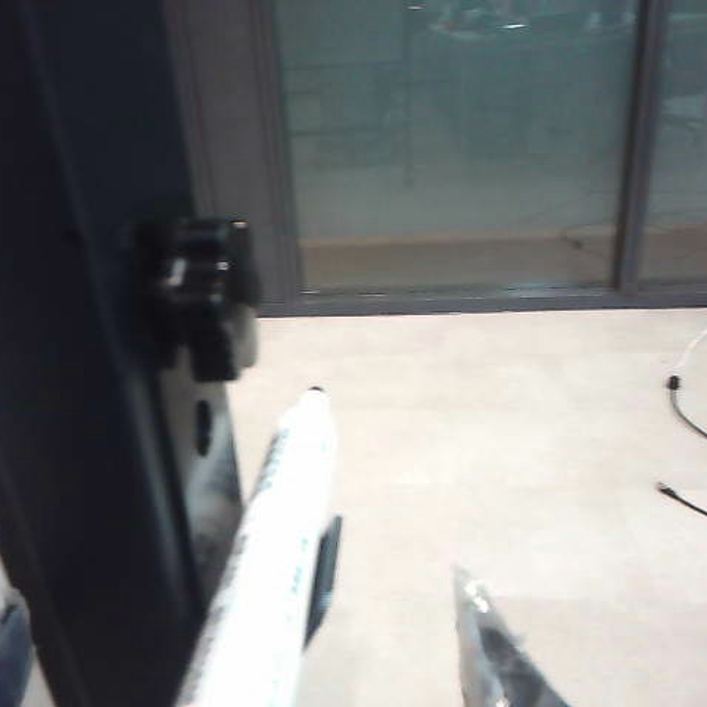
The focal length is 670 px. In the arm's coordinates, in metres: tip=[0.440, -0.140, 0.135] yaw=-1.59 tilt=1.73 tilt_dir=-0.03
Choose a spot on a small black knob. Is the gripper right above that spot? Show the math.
Small black knob: pixel (198, 286)
Spot straight below the gripper: (243, 620)
Offset right in the image ≈ -0.001 m
Offset up in the image ≈ 0.007 m
Image right, in the arm's axes = (cos(yaw), sin(yaw)) = (cos(-1.59), sin(-1.59)) = (-0.019, -1.000)
Image up, in the arm's axes = (-sin(yaw), cos(yaw)) = (1.000, -0.019)
Move = offset right × image right + offset up × image up = -0.001 × (-0.019, -1.000) + 0.007 × (1.000, -0.019) = (0.007, 0.001) m
New position = tip + move = (0.440, -0.140) + (0.007, 0.001) = (0.447, -0.139) m
Distance to move = √(0.007² + 0.001²) = 0.007 m
Lined up (within 0.02 m)? 0.007 < 0.02, so yes
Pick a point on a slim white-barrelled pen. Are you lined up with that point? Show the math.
Slim white-barrelled pen: pixel (276, 561)
Spot straight below the gripper: (243, 620)
Offset right in the image ≈ 0.004 m
Offset up in the image ≈ 0.013 m
Image right, in the arm's axes = (cos(yaw), sin(yaw)) = (cos(-1.59), sin(-1.59)) = (-0.019, -1.000)
Image up, in the arm's axes = (-sin(yaw), cos(yaw)) = (1.000, -0.019)
Move = offset right × image right + offset up × image up = 0.004 × (-0.019, -1.000) + 0.013 × (1.000, -0.019) = (0.013, -0.004) m
New position = tip + move = (0.440, -0.140) + (0.013, -0.004) = (0.453, -0.144) m
Distance to move = √(0.013² + (-0.004)²) = 0.014 m
Lined up (within 0.02 m)? 0.014 < 0.02, so yes
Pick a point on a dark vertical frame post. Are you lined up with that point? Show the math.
Dark vertical frame post: pixel (44, 367)
Spot straight below the gripper: (243, 620)
Offset right in the image ≈ -0.019 m
Offset up in the image ≈ -0.001 m
Image right, in the arm's axes = (cos(yaw), sin(yaw)) = (cos(-1.59), sin(-1.59)) = (-0.019, -1.000)
Image up, in the arm's axes = (-sin(yaw), cos(yaw)) = (1.000, -0.019)
Move = offset right × image right + offset up × image up = -0.019 × (-0.019, -1.000) + (-0.001) × (1.000, -0.019) = (-0.001, 0.019) m
New position = tip + move = (0.440, -0.140) + (-0.001, 0.019) = (0.439, -0.121) m
Distance to move = √((-0.001)² + 0.019²) = 0.019 m
Lined up (within 0.02 m)? 0.019 < 0.02, so yes
